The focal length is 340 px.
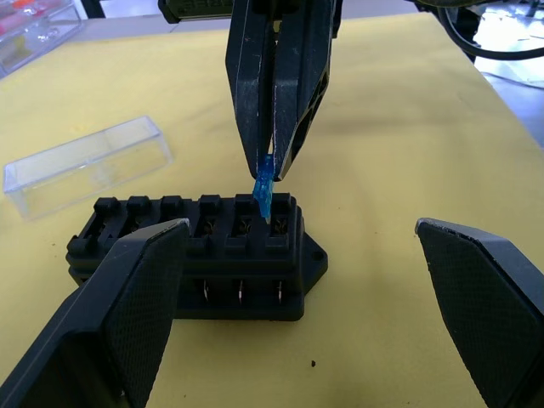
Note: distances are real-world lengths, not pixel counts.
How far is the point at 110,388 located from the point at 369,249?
11.6cm

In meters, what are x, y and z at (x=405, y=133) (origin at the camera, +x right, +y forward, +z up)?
(0.088, 0.222, 0.045)

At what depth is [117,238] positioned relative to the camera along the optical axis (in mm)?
133

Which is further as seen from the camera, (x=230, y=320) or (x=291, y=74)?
(x=230, y=320)

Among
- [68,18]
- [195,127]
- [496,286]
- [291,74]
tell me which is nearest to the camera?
[496,286]

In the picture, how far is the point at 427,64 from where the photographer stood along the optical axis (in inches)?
11.87

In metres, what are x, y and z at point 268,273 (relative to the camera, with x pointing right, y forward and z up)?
(-0.002, 0.120, -0.026)

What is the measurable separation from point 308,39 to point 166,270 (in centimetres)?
7.9

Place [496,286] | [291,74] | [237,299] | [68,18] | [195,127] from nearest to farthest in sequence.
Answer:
[496,286] → [291,74] → [237,299] → [195,127] → [68,18]

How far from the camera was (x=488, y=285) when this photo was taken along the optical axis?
6.9 centimetres

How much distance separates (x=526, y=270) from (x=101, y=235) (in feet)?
0.46

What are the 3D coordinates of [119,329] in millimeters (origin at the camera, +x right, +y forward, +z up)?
(-28, 60, -23)

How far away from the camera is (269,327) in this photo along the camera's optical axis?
0.13 m

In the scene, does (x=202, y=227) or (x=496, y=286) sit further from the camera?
(x=202, y=227)

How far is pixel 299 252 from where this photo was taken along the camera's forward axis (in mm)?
123

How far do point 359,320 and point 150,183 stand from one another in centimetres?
14.5

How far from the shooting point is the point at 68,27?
0.57 m

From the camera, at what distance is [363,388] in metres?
0.11

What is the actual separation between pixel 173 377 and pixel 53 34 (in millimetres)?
615

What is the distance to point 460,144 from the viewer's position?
0.21m

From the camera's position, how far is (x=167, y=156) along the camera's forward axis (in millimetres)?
219
